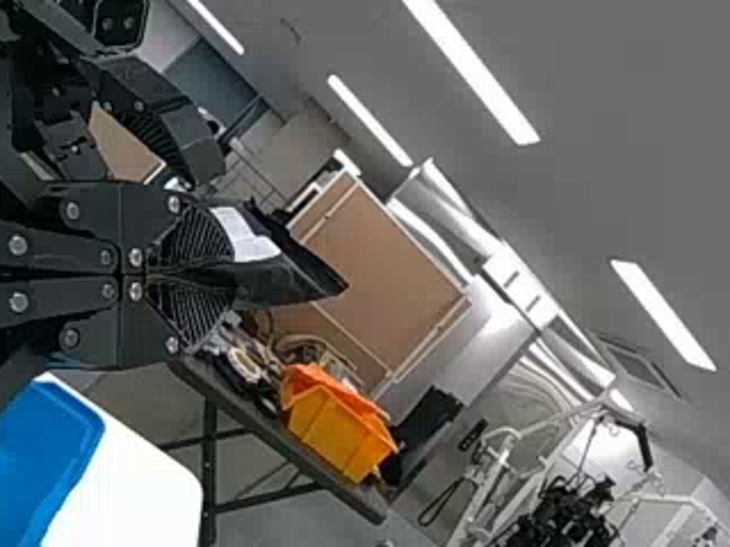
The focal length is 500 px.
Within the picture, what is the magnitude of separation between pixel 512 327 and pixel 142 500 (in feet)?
15.177

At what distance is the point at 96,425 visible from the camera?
0.540 meters

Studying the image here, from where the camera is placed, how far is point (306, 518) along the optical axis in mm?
3008

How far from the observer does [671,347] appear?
3.932m

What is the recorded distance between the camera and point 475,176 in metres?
3.914

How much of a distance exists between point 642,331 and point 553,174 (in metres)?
1.841

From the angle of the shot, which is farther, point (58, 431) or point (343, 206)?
point (343, 206)

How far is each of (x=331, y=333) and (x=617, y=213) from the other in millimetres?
2024

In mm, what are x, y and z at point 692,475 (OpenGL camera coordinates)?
(3745, -2314, -5454)

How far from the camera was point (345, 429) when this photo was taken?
138.6 centimetres

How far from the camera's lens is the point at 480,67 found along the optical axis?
2.764m

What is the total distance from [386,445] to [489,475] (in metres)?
2.208

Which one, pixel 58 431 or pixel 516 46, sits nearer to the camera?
pixel 58 431

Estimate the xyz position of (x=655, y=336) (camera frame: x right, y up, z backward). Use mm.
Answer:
(2401, -519, -3959)

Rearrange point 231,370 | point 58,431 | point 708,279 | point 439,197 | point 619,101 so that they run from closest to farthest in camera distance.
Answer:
point 58,431
point 231,370
point 619,101
point 708,279
point 439,197

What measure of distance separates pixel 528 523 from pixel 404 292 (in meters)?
1.656

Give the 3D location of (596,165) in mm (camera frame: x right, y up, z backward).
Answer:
(1330, 623, -2772)

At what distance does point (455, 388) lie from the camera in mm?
4950

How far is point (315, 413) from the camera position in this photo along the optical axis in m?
1.362

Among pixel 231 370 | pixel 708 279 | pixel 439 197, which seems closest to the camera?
pixel 231 370

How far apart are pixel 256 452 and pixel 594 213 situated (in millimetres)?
2542

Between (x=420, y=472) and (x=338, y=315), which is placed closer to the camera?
(x=338, y=315)

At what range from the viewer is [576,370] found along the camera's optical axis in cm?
502.0
